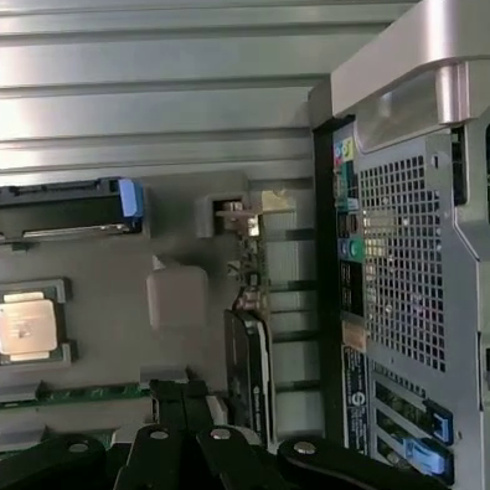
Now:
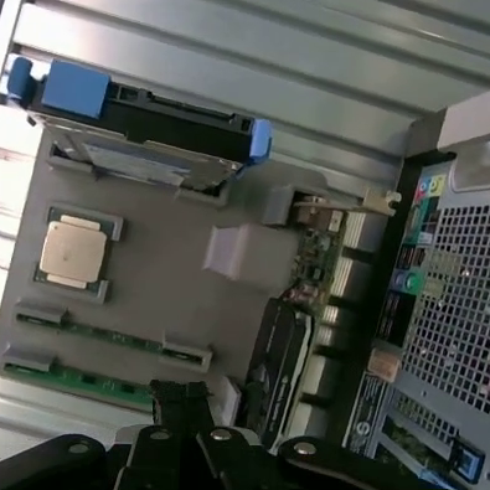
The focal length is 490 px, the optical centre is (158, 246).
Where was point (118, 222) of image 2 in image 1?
[59, 285]
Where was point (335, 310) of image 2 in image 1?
[297, 295]
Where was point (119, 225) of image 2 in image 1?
[61, 287]
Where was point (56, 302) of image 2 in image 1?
[27, 378]
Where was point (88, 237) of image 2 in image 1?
[36, 308]
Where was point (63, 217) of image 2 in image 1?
[6, 297]
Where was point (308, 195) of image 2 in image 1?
[226, 202]
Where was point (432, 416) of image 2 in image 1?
[405, 382]
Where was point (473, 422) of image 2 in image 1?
[435, 383]
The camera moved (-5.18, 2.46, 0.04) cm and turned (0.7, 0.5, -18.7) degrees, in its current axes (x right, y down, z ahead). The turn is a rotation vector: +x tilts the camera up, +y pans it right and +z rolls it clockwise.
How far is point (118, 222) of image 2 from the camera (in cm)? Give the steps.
Same point in image 1: (59, 285)
Lens distortion: small
Corrected for the turn = (59, 285) rotated by (-0.7, -0.5, 18.7) degrees = (46, 256)
Parallax in x = 46 - 118 = -72 px
Pixels from centre = 46 - 158 = -112 px
Depth = (focal length * move right - pixels from centre * move ahead) / parallax = (490 * (-5.18) - (-112) * 0.04) / (-72) = (-2538.2 - (-4.48)) / (-72) = -2533.72 / (-72) = 35.2 cm
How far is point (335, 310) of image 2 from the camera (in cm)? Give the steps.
Same point in image 1: (297, 295)
Lens distortion: small
Corrected for the turn = (297, 295) rotated by (-0.7, -0.5, 18.7) degrees = (269, 342)
Parallax in x = 269 - 335 = -66 px
Pixels from centre = 269 - 158 = 111 px
Depth = (focal length * move right - pixels from centre * move ahead) / parallax = (490 * (-5.18) - 111 * 0.04) / (-66) = (-2538.2 - 4.44) / (-66) = -2542.64 / (-66) = 38.5 cm
